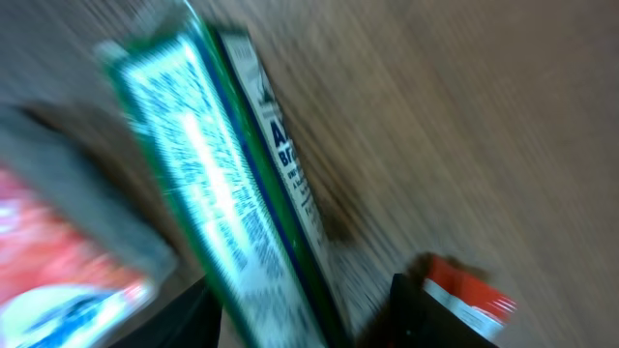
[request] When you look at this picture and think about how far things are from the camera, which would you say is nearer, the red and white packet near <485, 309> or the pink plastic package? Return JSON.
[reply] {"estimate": "pink plastic package"}
